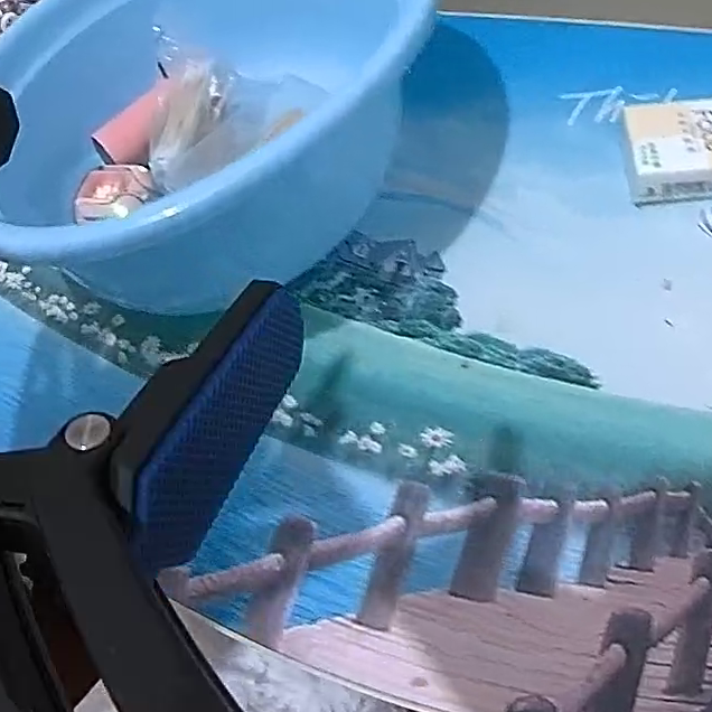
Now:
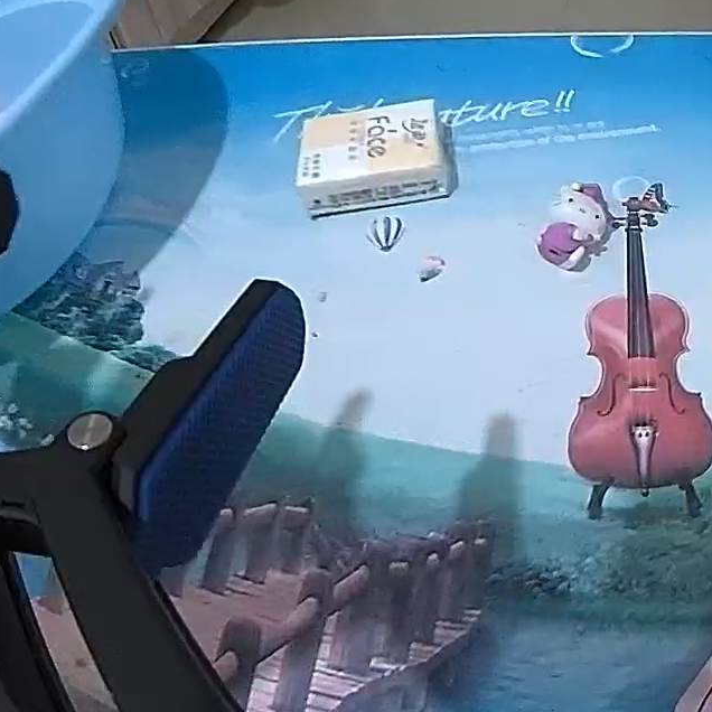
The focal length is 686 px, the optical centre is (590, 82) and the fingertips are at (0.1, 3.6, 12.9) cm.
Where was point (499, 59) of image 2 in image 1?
out of view
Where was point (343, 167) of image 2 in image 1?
[683, 158]
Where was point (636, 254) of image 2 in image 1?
out of view
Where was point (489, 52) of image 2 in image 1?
out of view
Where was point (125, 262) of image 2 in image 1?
[418, 241]
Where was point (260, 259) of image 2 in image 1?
[590, 245]
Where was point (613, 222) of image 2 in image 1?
out of view
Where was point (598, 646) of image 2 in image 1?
out of view
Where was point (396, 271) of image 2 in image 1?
out of view
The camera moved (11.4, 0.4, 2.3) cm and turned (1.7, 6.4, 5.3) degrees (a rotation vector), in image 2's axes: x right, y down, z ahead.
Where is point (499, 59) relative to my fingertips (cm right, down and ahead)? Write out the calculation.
In image 1: out of view, so can't triangulate
Estimated depth ≈ 37.4 cm
Right of the camera = (x - centre x) * depth / focal length = (499 - 590) * 37.4 / 686 = -5.0 cm
Down from the camera = (y - centre y) * depth / focal length = (59 - 82) * 37.4 / 686 = -1.3 cm
From the fingertips = (right, down, depth) - fingertips = (-5.0, -1.3, 37.4) - (0.1, 3.6, 12.9) = (-5.1, -4.9, 24.5) cm
Between the fingers? no
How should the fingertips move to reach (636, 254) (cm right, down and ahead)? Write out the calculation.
In image 1: out of view, so can't triangulate
Estimated depth ≈ 26.2 cm
Right of the camera = (x - centre x) * depth / focal length = (636 - 590) * 26.2 / 686 = 1.8 cm
Down from the camera = (y - centre y) * depth / focal length = (254 - 82) * 26.2 / 686 = 6.6 cm
From the fingertips = (right, down, depth) - fingertips = (1.8, 6.6, 26.2) - (0.1, 3.6, 12.9) = (1.7, 3.0, 13.3) cm
Between the fingers? no
